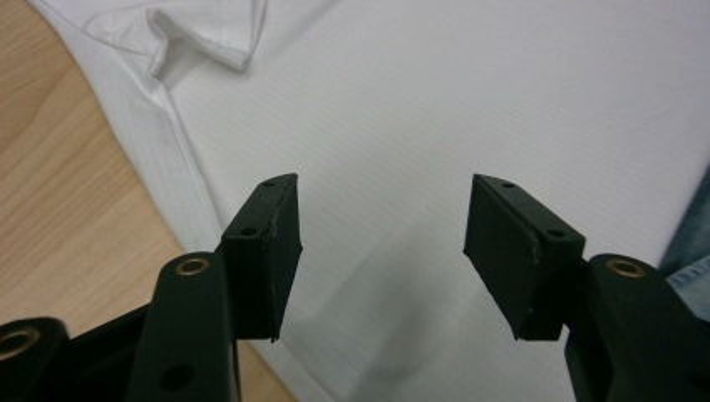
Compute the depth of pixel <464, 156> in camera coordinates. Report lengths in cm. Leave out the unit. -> 15.2
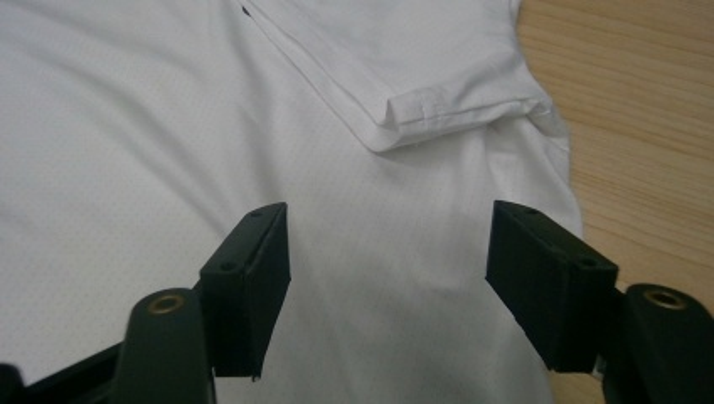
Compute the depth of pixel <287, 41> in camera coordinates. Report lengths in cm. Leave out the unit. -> 17.4
